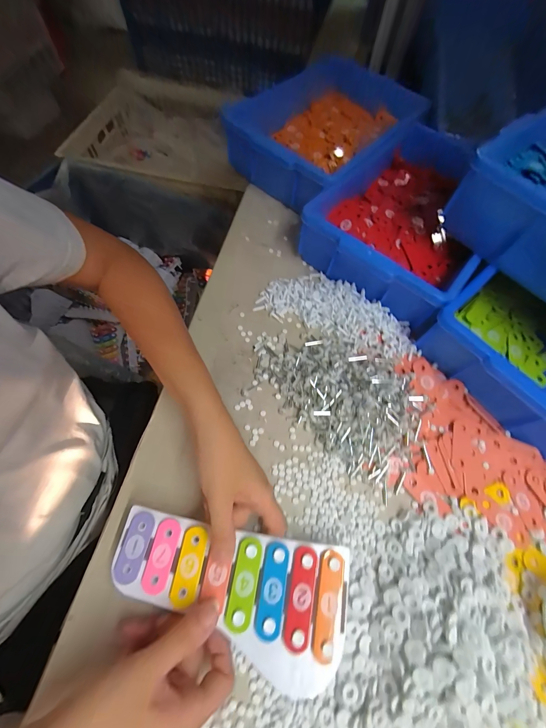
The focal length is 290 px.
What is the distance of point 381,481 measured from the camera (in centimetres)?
35.1

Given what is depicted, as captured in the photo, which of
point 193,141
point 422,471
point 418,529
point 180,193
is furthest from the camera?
point 193,141

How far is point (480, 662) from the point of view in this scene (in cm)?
25.0

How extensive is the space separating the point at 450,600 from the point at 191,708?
0.792 feet

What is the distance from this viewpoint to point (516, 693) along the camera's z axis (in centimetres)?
26.0

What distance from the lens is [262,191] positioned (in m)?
0.544

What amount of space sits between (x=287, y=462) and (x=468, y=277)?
1.125 ft

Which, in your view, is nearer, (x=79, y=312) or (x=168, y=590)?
(x=168, y=590)

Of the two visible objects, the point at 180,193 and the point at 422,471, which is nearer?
the point at 422,471

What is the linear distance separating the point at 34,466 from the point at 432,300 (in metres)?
0.493

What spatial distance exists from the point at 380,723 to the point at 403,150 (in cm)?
81.1

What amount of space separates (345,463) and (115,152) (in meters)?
1.274

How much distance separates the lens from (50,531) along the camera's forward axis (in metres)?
0.294

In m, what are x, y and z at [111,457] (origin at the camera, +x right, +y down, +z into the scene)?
(-0.226, 0.131, 0.406)

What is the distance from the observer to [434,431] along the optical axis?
37.4cm

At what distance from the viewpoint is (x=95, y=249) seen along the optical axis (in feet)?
1.112

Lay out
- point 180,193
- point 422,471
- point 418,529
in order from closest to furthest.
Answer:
point 418,529 → point 422,471 → point 180,193

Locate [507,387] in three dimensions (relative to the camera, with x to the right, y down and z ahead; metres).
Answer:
(0.275, 0.027, 0.334)

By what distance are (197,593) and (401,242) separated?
1.721 feet

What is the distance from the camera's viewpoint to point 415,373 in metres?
0.402

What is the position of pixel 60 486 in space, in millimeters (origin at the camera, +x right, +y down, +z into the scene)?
(-227, 130, 309)

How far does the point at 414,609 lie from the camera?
275 mm
